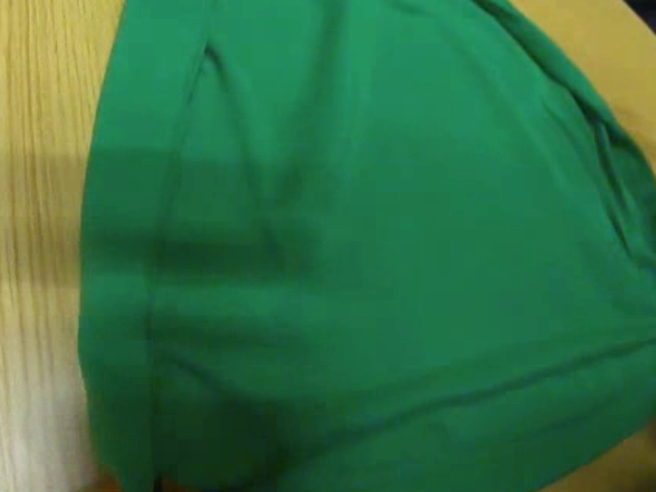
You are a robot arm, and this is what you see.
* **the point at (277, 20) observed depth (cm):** 26.4
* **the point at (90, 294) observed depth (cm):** 15.9
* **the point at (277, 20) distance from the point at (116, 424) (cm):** 25.2
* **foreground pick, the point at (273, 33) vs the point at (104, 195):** point at (104, 195)
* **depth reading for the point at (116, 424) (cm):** 14.5
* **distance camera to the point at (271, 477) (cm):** 16.7
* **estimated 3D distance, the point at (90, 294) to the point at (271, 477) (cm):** 10.4
